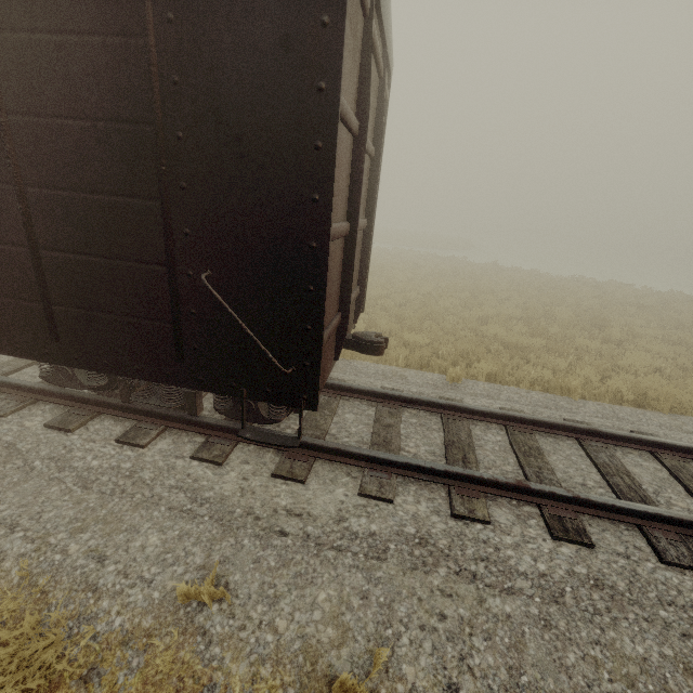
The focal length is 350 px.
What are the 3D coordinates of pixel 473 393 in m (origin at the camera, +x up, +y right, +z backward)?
(-0.89, 2.39, -6.52)

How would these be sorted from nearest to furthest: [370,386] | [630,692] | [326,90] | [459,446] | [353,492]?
[326,90], [630,692], [353,492], [459,446], [370,386]

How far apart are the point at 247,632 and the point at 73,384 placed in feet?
11.7

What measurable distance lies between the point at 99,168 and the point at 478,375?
737cm

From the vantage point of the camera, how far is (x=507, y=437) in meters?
5.03

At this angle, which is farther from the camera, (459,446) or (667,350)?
(667,350)

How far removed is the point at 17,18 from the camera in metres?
2.44

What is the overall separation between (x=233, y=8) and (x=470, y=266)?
71.6 feet

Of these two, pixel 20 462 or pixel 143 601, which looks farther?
pixel 20 462

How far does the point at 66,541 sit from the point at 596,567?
4892 millimetres

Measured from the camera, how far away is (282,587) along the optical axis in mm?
2955

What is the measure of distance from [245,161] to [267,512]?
3.20 metres

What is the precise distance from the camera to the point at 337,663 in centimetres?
253

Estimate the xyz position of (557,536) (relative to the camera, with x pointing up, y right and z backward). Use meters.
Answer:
(-1.90, 2.10, -3.46)

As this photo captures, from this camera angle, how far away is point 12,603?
270 cm

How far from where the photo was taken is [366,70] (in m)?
2.97

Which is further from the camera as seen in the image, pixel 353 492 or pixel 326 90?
pixel 353 492

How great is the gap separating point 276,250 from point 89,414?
3737 mm

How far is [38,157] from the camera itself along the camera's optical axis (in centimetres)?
277

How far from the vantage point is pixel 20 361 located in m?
5.64

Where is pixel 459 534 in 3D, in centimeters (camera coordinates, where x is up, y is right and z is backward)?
(-187, 112, -344)

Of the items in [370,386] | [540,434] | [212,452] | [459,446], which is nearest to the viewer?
[212,452]
